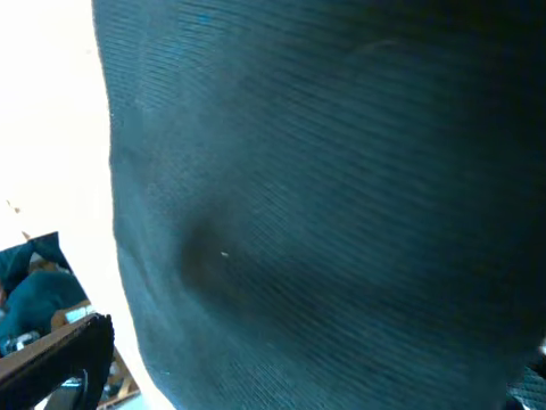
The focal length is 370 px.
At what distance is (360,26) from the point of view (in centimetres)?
6.1

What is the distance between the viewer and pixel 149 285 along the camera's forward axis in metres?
0.134

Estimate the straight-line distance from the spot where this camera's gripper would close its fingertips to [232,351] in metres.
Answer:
0.018

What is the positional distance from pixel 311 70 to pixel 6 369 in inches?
3.02

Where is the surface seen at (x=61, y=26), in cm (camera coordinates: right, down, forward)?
(-13.7, -11.6, 24.4)

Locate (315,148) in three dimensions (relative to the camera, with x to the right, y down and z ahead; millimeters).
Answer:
(8, -11, 72)

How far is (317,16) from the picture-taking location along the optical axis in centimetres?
6.6

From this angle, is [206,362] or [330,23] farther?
[206,362]

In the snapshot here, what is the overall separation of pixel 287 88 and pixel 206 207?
0.135 ft

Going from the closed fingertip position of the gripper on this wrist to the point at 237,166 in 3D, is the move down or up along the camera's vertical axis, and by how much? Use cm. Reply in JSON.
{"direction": "up", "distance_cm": 4.3}

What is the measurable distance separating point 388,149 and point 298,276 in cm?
3.4

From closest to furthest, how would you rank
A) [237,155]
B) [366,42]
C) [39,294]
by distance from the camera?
[366,42]
[237,155]
[39,294]

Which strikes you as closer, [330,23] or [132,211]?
[330,23]

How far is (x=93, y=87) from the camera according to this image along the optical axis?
0.233 meters

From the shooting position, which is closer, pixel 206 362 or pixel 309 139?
pixel 309 139

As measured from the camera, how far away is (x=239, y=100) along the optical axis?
3.37 inches

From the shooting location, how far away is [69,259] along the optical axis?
399mm

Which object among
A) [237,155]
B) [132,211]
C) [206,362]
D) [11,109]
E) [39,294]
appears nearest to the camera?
[237,155]

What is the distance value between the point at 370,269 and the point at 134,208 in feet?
0.316

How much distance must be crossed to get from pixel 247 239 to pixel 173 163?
0.124ft

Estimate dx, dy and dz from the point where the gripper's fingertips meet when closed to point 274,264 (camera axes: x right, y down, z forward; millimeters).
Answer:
(-3, -20, -12)

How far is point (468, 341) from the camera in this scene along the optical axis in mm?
63

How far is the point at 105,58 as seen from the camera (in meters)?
0.132

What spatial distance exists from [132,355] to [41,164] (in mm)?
190

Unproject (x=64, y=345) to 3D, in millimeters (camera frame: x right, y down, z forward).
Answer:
(-43, 29, 78)

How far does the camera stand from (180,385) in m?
0.130

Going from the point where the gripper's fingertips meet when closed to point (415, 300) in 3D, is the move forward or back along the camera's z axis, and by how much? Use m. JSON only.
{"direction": "back", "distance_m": 0.031}
